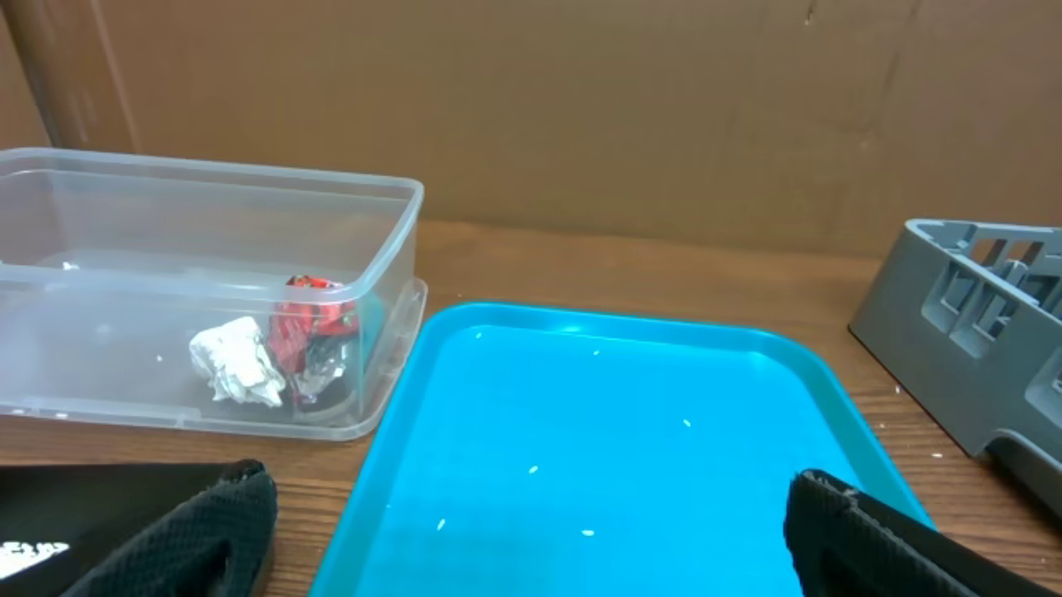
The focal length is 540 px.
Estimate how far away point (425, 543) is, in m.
0.262
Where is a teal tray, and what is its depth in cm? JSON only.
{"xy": [631, 433], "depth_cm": 33.9}
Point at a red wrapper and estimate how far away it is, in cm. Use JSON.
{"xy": [312, 315], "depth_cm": 26.4}
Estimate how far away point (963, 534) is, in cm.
29.9
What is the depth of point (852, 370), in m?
0.426
